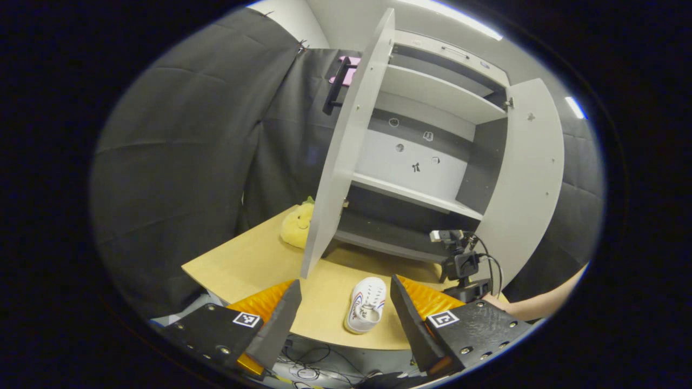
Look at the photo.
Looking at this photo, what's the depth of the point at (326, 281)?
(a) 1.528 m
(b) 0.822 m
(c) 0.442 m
c
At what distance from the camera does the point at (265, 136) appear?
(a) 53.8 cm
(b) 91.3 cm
b
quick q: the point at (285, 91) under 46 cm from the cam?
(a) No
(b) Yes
a
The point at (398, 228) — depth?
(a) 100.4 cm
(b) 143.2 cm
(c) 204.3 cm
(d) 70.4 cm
d
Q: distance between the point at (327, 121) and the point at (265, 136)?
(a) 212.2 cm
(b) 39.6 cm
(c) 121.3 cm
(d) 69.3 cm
b
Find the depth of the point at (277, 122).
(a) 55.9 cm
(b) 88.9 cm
b
